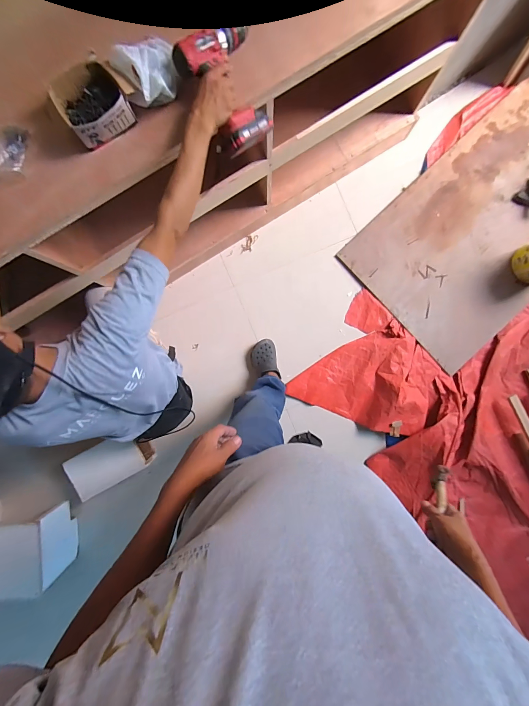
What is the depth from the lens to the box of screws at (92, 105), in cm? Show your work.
Edge pixels: (71, 68), (121, 134)
Real size across the line of sight ≈ 18.3 cm
Size in the image = √((121 − 71)² + (134 − 68)²) = 83 px
Focal length ≈ 300 px
Depth = focal length × real size / size in the image = 300 × 18.3 / 83 = 66.1 cm
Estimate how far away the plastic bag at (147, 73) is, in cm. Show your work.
Edge pixels: (108, 64), (174, 64)
Real size across the line of sight ≈ 13.8 cm
Size in the image = 174 − 108 = 66 px
Depth = focal length × real size / size in the image = 300 × 13.8 / 66 = 62.7 cm
